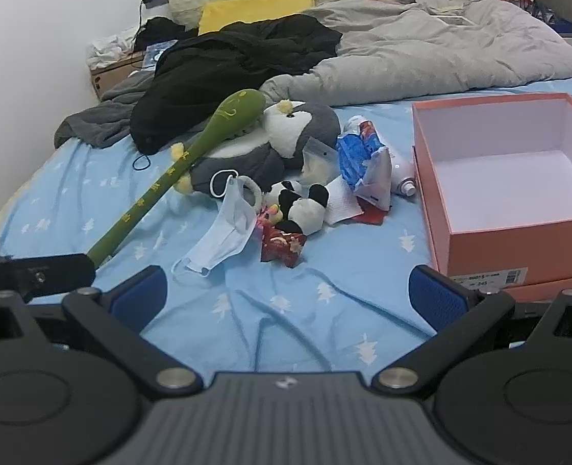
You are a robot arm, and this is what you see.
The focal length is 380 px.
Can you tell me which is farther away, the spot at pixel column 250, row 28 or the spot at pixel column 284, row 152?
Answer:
Probably the spot at pixel column 250, row 28.
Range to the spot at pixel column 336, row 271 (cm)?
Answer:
About 49.2 cm from the camera.
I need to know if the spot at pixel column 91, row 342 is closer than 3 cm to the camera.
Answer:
no
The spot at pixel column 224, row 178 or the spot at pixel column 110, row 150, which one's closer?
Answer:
It's the spot at pixel column 224, row 178.
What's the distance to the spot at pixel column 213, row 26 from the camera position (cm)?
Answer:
I'd say 170.7 cm.
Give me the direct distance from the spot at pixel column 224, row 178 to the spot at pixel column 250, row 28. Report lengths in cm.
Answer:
I'd say 83.9 cm.
